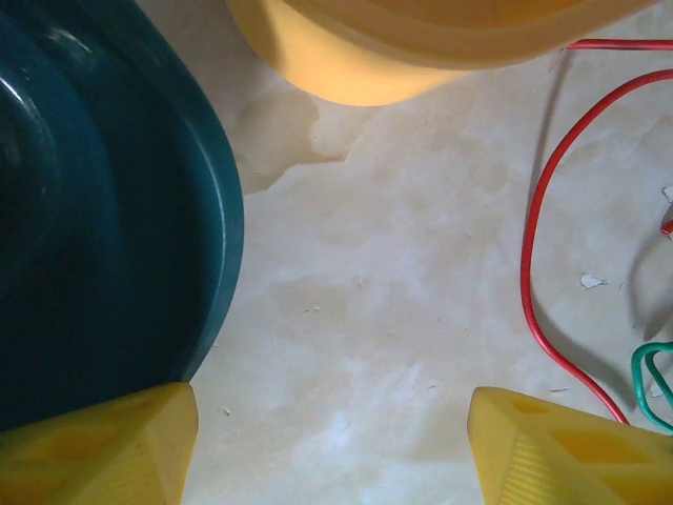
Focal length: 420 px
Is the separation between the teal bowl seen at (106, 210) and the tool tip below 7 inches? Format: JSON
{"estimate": true}

